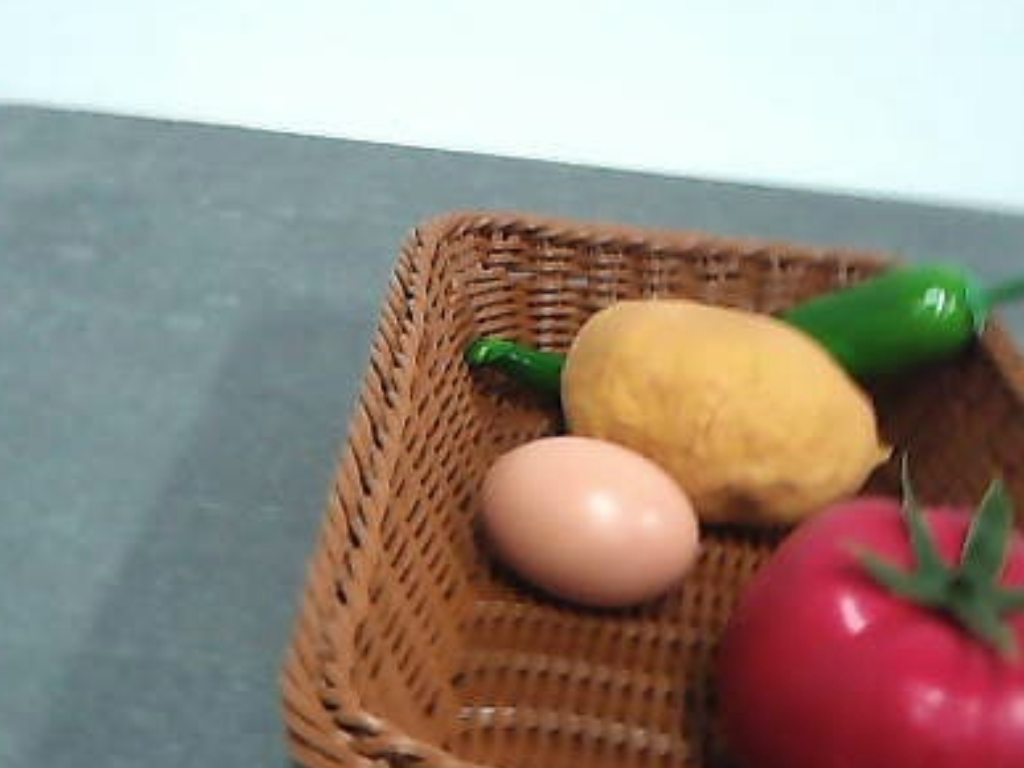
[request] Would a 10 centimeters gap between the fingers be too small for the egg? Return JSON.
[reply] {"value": false}
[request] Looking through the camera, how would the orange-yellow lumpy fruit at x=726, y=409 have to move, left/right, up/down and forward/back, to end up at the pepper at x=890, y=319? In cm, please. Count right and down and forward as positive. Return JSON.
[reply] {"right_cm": 6.3, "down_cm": -3.3, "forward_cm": 4.6}
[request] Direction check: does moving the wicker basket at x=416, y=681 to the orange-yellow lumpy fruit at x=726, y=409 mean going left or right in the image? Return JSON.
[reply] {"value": "right"}
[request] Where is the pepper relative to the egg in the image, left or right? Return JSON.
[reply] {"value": "right"}
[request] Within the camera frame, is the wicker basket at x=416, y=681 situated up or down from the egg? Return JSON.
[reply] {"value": "down"}
